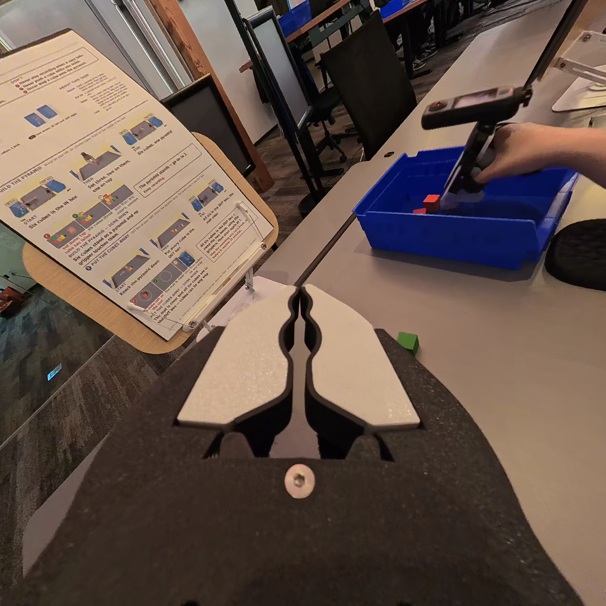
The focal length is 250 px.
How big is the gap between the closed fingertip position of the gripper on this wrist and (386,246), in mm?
439

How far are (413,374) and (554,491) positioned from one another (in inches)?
11.88

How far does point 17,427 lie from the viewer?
7.034 ft

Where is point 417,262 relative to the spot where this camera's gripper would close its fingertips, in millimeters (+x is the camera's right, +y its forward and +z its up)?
(220, 342, 69)

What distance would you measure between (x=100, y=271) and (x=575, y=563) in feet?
1.96

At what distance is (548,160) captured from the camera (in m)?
0.33

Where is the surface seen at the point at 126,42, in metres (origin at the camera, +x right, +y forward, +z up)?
(-2.045, 2.940, 3.009)

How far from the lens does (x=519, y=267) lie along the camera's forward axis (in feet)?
1.26

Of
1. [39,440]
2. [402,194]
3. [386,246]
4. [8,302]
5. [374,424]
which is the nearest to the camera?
[374,424]

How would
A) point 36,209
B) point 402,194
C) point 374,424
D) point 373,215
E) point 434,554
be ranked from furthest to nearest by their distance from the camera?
point 402,194
point 373,215
point 36,209
point 374,424
point 434,554

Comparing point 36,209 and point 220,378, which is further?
point 36,209

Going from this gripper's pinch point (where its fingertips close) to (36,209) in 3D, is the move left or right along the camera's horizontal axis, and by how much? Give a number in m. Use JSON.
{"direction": "left", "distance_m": 0.349}

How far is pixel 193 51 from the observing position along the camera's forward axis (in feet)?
7.44

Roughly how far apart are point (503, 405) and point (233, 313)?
0.52m

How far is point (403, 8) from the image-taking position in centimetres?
287.3

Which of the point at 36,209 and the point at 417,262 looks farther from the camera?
the point at 417,262

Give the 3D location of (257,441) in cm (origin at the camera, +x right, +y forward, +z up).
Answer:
(-1.3, 7.2, -3.9)

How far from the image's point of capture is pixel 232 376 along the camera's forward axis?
0.247 ft

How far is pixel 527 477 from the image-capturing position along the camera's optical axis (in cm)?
25.2

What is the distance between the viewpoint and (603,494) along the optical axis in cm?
22.6

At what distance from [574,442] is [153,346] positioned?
0.53 m

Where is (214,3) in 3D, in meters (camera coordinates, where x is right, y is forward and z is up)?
(-1.360, 3.919, 4.619)

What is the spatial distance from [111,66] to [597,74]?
1.01 meters

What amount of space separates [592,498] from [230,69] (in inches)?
233.79

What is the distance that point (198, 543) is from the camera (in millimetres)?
41

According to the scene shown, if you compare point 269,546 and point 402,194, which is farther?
point 402,194

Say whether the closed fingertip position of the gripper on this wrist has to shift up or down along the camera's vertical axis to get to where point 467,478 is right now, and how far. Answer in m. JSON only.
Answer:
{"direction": "down", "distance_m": 0.045}
